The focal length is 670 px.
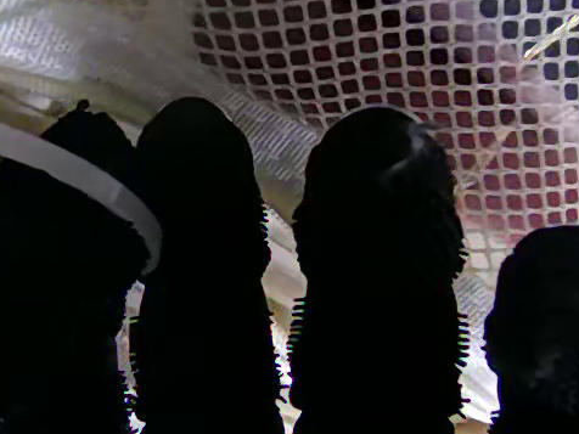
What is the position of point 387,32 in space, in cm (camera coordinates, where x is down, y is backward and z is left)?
(-3.0, -11.1, -1.6)

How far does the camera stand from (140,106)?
0.114 m

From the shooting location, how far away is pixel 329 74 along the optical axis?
11.5 cm

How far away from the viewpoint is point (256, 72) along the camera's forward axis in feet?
0.374

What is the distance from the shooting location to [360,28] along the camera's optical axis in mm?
110

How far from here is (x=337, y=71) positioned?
0.115 m

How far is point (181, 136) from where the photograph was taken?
3.85 inches

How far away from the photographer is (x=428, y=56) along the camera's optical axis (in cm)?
11.5

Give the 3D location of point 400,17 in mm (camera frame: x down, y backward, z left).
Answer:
(-32, -109, -18)

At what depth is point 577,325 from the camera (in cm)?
9.0

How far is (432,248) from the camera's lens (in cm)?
9.4
